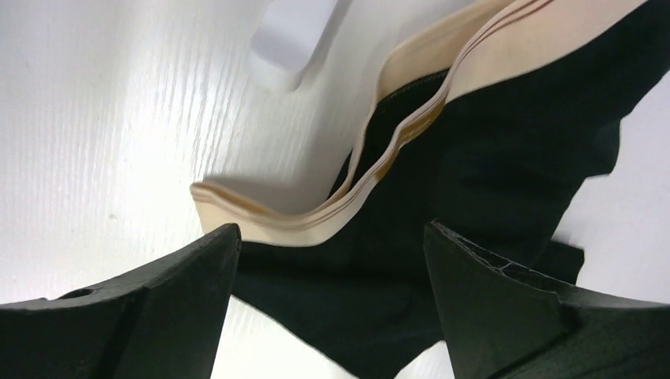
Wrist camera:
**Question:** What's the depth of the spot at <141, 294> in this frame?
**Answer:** 7.4 cm.

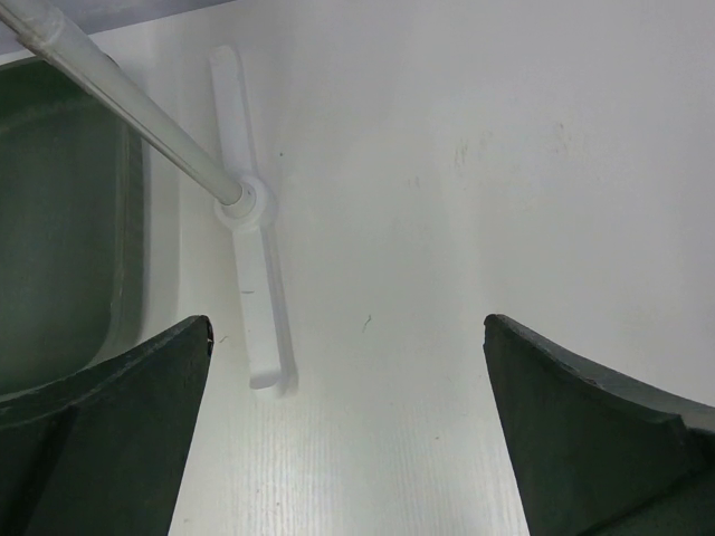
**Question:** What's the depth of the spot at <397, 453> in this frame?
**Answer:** 39.9 cm.

